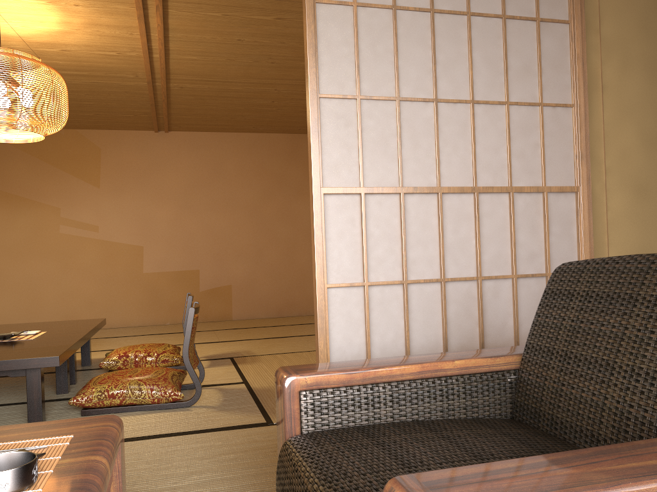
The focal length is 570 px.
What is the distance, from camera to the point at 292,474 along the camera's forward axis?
43.3 inches

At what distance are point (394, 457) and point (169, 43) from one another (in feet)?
13.7

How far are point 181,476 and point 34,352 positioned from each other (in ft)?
4.33

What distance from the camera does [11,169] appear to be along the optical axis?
6.87m

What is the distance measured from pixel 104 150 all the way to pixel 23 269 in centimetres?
175

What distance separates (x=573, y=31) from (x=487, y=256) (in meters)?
1.29

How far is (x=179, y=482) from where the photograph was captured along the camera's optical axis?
80.9 inches

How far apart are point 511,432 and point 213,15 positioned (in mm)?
3606

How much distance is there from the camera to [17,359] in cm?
275

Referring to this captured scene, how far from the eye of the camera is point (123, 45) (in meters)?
4.43

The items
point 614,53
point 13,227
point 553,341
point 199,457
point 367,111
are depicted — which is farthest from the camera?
point 13,227

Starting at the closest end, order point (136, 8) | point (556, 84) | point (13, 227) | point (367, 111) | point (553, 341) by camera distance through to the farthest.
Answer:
point (553, 341)
point (367, 111)
point (556, 84)
point (136, 8)
point (13, 227)

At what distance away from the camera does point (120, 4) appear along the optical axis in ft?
12.2

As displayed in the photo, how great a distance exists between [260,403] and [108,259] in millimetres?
4740

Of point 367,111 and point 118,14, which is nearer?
point 367,111

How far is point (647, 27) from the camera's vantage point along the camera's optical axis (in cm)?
214

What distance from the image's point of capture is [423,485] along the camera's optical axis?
25.5 inches

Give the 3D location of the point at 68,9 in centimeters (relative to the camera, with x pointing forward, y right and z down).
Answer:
(378, -172, -165)

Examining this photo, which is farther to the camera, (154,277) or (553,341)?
(154,277)

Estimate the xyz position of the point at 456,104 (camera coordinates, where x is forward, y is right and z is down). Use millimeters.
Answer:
(3134, 705, -846)

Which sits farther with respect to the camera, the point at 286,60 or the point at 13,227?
the point at 13,227

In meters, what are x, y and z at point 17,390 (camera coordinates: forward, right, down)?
(3.71, -2.03, 0.87)

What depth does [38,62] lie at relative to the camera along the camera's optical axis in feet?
11.9
